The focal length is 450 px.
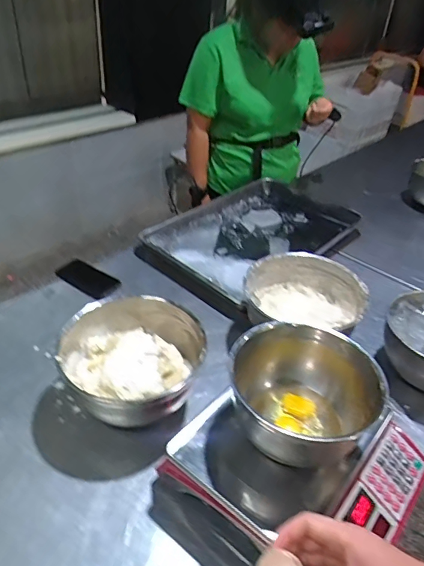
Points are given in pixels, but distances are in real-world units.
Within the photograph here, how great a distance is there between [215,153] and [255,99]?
0.205 m

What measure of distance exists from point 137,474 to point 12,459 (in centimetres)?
20.2

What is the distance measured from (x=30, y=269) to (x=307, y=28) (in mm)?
1618

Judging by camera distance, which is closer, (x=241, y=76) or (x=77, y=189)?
(x=241, y=76)

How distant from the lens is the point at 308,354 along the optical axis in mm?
703

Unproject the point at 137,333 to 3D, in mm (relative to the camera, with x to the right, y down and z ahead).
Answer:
(-139, 94, 835)

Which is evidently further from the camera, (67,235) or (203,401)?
(67,235)

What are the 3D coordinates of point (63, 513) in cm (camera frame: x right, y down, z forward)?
(-21.8, 34.0, 66.3)

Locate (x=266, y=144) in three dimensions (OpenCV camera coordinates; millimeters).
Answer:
(169, -431, 1400)

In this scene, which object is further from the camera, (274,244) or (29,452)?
(274,244)

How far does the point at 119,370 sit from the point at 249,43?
100.7 centimetres

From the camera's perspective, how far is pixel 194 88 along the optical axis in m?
1.329

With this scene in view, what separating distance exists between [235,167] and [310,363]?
935 mm

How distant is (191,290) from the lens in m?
1.066

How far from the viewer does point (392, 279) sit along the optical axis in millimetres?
1183

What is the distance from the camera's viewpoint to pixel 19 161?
2099 mm

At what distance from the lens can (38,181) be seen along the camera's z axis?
220.8cm

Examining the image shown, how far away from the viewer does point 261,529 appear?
1.830ft

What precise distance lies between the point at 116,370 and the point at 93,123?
1.771 metres

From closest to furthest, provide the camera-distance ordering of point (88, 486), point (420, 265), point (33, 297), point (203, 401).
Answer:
point (88, 486) < point (203, 401) < point (33, 297) < point (420, 265)

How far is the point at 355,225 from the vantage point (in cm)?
132.9

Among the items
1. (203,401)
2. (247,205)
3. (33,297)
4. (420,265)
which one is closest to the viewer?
(203,401)

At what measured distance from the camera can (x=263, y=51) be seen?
4.224 ft
